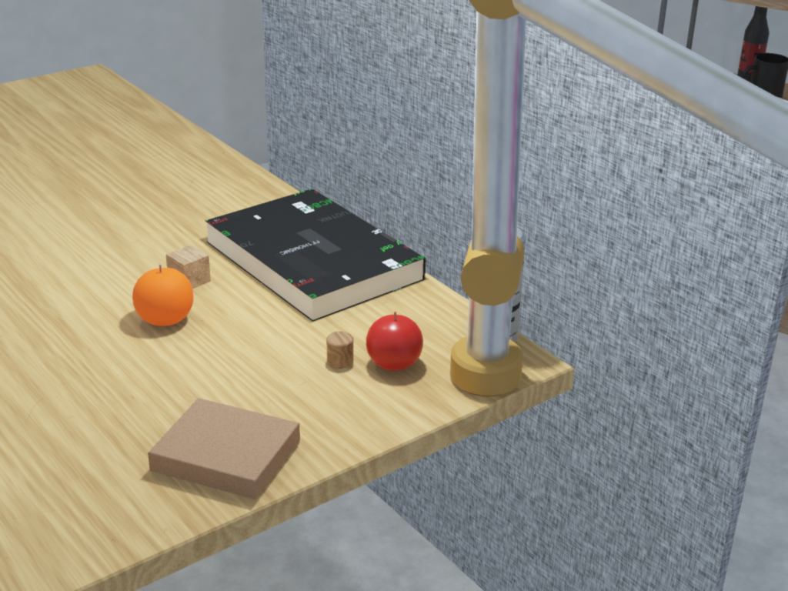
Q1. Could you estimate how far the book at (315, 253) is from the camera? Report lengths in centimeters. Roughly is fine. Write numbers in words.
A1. One hundred forty-one centimetres.

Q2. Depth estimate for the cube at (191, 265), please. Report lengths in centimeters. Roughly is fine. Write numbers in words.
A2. One hundred thirty-seven centimetres.

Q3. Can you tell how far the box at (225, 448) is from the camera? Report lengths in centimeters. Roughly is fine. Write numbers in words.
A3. One hundred nine centimetres.

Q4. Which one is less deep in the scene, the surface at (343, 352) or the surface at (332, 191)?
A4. The surface at (343, 352).

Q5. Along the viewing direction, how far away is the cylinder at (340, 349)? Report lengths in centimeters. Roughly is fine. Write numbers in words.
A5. One hundred twenty-three centimetres.

